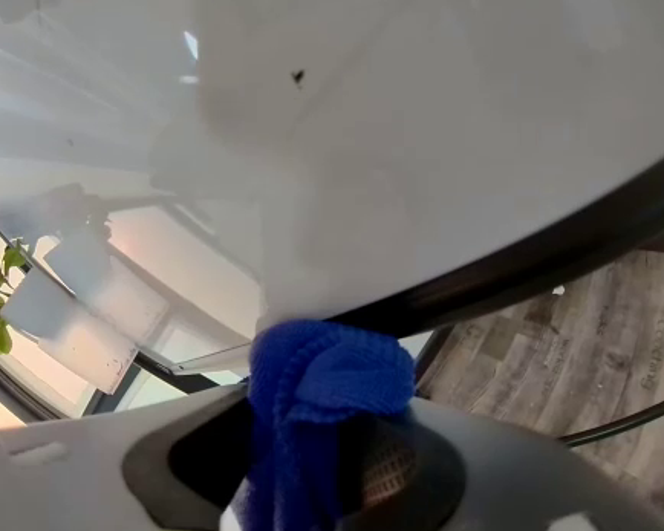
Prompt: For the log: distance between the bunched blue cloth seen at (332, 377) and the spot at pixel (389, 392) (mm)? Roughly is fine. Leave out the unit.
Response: 21

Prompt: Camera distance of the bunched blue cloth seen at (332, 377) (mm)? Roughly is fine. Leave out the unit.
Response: 74

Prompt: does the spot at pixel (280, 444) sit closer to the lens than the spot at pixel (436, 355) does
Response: yes

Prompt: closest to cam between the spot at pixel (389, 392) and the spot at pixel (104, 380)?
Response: spot at pixel (389, 392)

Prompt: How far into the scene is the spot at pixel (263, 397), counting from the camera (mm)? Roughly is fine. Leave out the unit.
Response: 80

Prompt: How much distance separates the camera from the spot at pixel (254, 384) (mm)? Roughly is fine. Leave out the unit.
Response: 81

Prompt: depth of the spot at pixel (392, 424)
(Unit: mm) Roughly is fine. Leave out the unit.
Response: 69

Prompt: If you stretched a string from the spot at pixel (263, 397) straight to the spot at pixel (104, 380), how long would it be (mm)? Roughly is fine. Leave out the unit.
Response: 234

